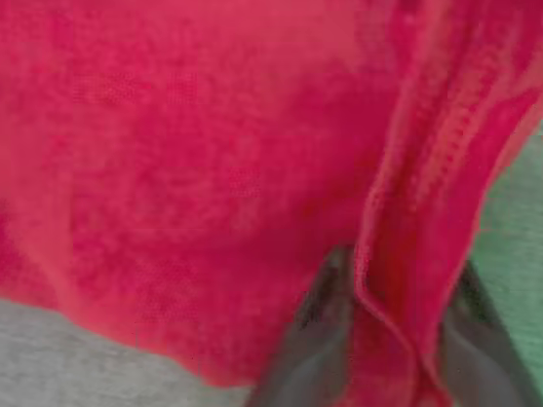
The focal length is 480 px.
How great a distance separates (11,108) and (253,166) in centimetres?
5.4

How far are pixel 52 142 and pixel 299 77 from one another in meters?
0.06

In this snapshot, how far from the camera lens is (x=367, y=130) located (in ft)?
0.30

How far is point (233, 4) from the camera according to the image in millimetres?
98

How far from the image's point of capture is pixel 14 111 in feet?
0.38

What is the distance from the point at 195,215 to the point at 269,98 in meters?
0.03

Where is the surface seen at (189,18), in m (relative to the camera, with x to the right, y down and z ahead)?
(-0.016, -0.037, 0.101)

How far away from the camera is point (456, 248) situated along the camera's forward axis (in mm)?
83

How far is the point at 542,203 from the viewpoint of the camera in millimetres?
95

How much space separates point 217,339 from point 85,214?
3.9 cm

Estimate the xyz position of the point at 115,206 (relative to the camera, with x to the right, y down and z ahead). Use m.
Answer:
(-0.032, 0.001, 0.112)

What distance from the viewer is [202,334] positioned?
0.353ft

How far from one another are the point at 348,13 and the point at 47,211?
0.08m

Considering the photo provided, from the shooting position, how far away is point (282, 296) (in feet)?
0.33

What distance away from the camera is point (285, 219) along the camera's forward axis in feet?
0.33

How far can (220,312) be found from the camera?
106mm

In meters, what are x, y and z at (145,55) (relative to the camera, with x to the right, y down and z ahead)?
(-0.025, -0.030, 0.106)

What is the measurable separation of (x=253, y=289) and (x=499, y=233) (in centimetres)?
5.4
